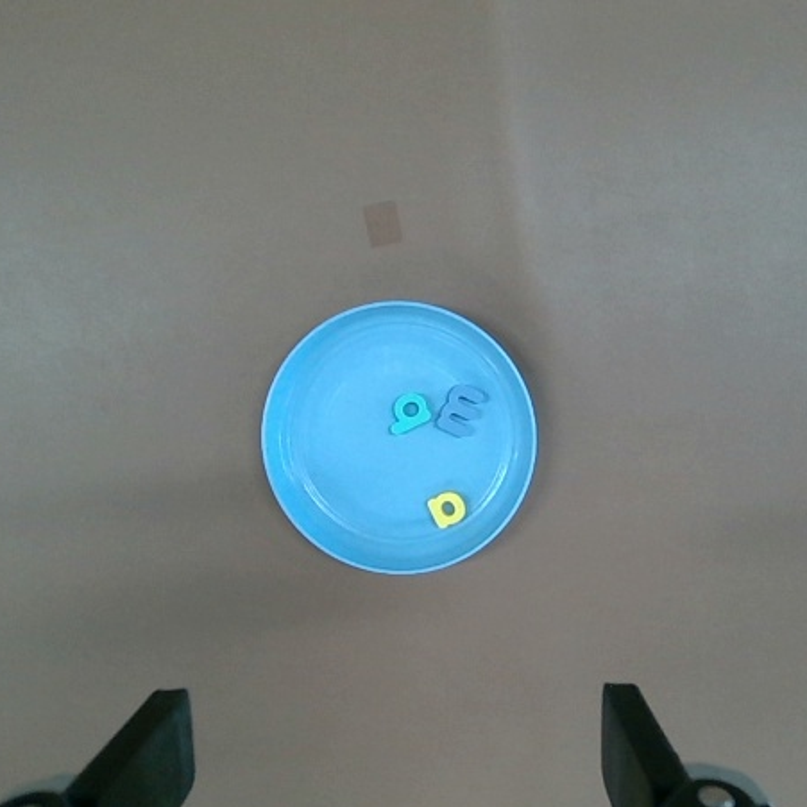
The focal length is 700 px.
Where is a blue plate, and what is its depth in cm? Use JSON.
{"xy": [364, 487], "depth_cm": 52.4}
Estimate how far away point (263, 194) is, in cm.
50.1
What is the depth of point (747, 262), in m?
0.501
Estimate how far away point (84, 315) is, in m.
0.515
